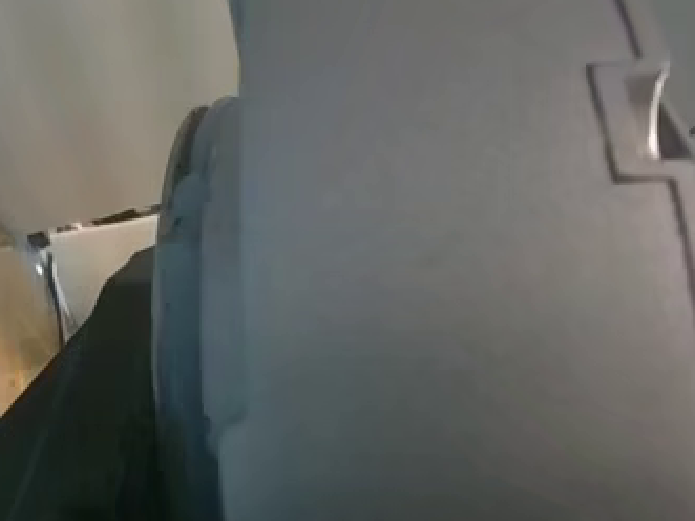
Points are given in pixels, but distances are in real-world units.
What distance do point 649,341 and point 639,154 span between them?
0.014 metres

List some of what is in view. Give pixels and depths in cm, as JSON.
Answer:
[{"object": "housing", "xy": [465, 297], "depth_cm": 6.2}]

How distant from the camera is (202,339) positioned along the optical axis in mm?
66

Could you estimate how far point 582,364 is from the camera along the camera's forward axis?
2.43 inches

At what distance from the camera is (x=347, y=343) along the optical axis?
6.1cm

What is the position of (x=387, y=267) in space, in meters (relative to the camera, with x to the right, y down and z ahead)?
(0.003, 0.000, 0.062)

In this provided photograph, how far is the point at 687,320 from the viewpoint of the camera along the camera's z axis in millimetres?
62

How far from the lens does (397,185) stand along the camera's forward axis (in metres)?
0.063

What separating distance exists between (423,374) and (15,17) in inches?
24.74

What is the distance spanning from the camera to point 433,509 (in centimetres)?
6.1

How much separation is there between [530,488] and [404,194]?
0.076ft

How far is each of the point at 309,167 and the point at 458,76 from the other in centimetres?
1.4

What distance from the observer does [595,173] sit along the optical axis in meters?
0.064

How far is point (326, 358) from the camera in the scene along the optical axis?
0.061 m

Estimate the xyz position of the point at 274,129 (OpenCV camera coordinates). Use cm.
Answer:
(-0.6, -1.0, 6.4)
